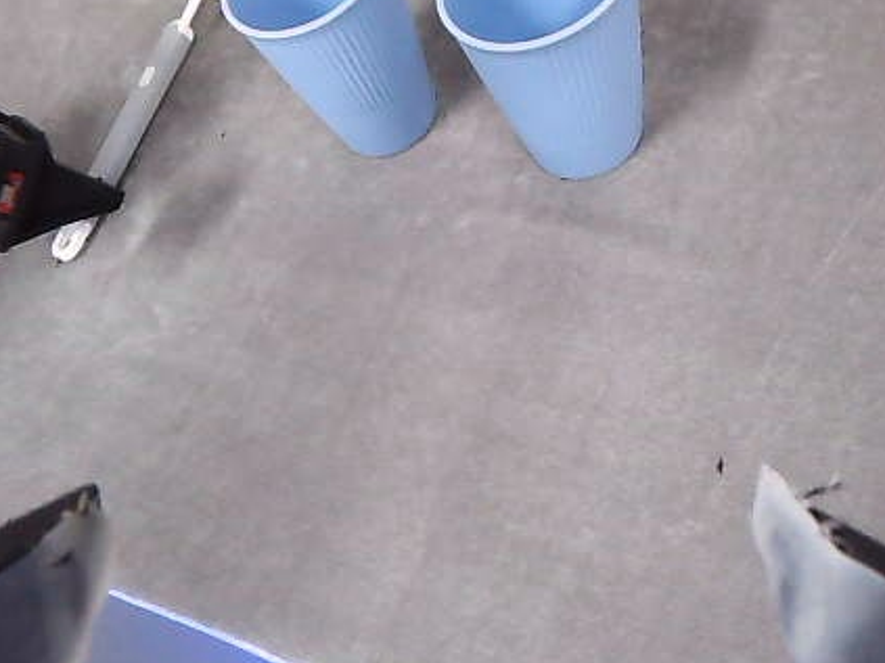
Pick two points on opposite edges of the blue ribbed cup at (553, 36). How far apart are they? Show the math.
Real size ≈ 7.4 cm
Endpoints: (458, 41), (638, 32)
Size in pixels = √((638 - 458)² + (41 - 32)²) = 180 px
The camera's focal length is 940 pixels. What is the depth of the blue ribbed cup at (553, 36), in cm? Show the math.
Depth = focal length · real size / size in pixels = 940 · 7.4 / 180 = 38.6 cm
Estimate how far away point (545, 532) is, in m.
0.384
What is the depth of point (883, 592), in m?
0.087
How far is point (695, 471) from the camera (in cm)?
37.4
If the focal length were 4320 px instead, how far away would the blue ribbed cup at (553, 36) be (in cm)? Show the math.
Depth = focal length · real size / size in pixels = 4320 · 7.4 / 180 = 177.6 cm
